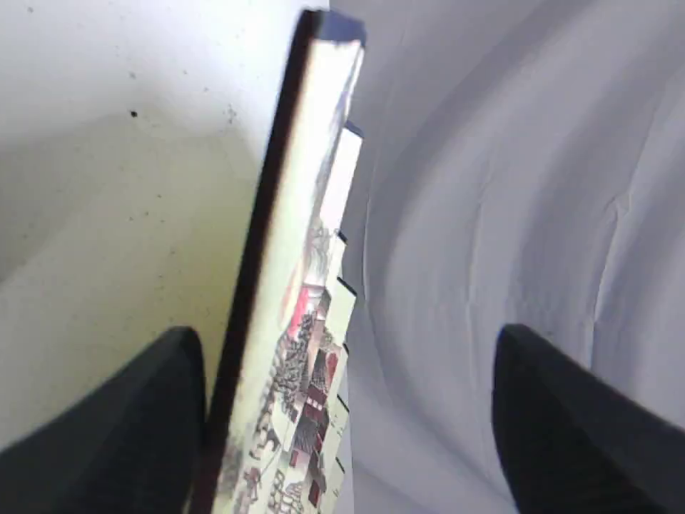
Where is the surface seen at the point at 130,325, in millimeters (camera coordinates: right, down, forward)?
(-53, 17, 164)

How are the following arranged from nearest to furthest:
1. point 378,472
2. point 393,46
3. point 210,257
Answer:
1. point 210,257
2. point 393,46
3. point 378,472

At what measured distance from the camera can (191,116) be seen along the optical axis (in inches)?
7.29

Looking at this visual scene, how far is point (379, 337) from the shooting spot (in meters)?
1.503

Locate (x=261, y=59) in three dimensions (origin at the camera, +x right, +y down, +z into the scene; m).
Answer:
(-0.030, -0.074, 0.238)

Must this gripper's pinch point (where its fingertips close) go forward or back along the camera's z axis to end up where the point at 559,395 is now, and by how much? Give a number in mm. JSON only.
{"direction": "back", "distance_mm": 30}

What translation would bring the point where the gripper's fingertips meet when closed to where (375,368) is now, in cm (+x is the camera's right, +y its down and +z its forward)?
(7.8, 24.3, 142.8)

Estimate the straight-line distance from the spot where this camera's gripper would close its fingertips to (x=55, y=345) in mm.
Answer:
63

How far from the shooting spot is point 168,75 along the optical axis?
0.169 meters

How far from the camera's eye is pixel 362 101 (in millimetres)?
1208

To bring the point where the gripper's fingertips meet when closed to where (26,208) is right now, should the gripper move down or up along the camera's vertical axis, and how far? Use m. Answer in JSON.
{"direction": "up", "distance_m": 0.032}

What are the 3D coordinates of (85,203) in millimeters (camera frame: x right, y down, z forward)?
(-56, -12, 140)

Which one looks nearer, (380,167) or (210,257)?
(210,257)

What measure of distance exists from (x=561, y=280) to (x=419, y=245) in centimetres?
31.8

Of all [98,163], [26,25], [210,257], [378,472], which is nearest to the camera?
[26,25]

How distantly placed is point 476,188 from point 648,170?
32.0 centimetres

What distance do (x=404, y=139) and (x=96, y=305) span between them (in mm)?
1138

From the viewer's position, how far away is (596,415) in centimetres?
8.7

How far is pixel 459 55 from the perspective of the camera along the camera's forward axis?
3.788 feet

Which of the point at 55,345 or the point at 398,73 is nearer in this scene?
the point at 55,345

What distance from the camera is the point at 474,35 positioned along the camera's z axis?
1.133 metres

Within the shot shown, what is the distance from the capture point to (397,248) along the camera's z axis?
1.375 meters

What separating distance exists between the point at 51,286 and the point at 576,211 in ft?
4.242

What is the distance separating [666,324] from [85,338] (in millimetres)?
1462

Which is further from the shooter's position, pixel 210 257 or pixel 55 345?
pixel 210 257

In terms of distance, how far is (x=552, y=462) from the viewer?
0.320 feet

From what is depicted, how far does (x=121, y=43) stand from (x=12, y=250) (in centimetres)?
5.5
